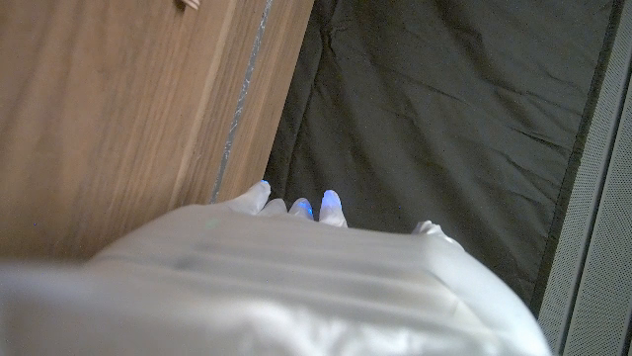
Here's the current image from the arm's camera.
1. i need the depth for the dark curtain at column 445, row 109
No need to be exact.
58 centimeters
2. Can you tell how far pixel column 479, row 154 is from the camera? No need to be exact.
59 centimeters
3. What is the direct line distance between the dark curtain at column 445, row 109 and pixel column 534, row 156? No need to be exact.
29 centimeters
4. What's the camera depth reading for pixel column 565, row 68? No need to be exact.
62 centimeters
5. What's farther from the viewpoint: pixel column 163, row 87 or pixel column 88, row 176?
pixel column 163, row 87
